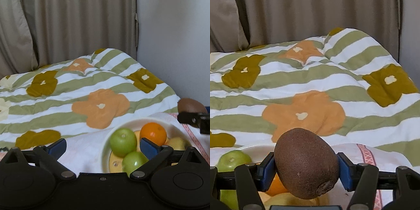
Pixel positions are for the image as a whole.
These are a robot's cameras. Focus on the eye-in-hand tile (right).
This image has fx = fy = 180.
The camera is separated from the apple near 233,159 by 23.0 cm.
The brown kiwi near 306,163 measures 4.4 cm across.
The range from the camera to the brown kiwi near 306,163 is 11.4 cm.
